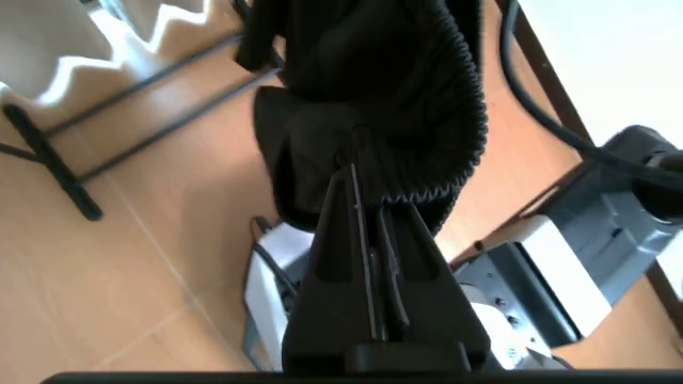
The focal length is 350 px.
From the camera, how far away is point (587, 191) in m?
0.42

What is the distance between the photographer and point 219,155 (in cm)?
115.8

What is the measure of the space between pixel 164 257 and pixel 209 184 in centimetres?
26.7

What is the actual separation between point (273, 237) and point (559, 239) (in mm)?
694

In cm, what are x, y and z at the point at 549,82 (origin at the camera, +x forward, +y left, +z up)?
(152.2, -92.0, 48.1)

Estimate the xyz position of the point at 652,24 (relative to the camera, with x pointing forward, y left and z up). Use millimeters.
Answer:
(1129, -1018, 547)

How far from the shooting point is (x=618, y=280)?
42.0 cm

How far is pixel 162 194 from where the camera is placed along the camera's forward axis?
110.4 cm

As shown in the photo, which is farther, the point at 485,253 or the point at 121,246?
the point at 121,246

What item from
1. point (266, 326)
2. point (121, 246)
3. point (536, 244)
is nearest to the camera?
point (536, 244)

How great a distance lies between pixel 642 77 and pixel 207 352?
5.763ft

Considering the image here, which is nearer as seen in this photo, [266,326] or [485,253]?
[485,253]

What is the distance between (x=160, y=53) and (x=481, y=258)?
1.17 m

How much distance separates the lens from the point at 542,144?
152.3 cm

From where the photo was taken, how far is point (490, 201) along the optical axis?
1420 millimetres

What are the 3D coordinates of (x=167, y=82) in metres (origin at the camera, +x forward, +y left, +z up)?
(1.130, 0.559, 0.357)

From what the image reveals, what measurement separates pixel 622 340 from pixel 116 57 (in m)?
2.33

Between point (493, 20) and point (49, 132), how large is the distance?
5.612ft

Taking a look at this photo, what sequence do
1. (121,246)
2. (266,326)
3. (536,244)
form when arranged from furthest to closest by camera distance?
(121,246), (266,326), (536,244)

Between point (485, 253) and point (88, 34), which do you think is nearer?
point (485, 253)

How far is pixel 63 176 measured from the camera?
101.0 centimetres

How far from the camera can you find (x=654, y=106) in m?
1.26

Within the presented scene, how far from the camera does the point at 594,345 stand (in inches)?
60.35
